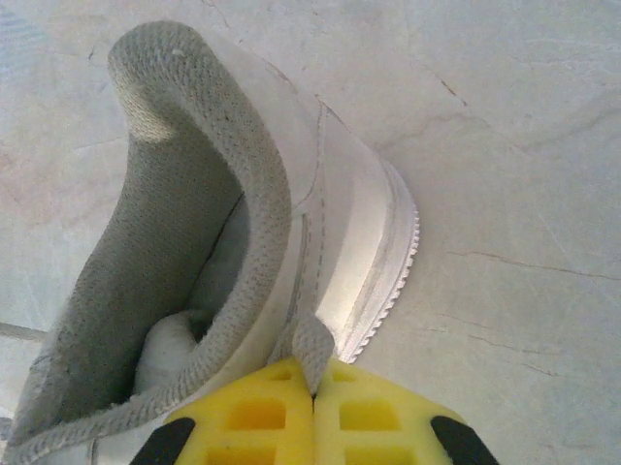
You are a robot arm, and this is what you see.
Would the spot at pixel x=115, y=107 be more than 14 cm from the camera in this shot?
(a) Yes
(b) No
a
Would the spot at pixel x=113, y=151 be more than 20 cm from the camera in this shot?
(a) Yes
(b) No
a
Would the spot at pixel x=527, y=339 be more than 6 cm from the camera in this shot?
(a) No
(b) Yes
b
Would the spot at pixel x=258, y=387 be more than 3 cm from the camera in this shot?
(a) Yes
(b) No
a
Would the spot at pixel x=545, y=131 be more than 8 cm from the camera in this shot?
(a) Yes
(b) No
a
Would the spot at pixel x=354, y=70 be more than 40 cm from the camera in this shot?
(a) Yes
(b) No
b
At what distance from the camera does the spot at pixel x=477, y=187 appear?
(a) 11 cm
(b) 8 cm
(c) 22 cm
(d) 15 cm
d
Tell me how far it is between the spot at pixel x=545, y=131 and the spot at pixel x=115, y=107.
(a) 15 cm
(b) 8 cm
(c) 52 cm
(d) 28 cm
d
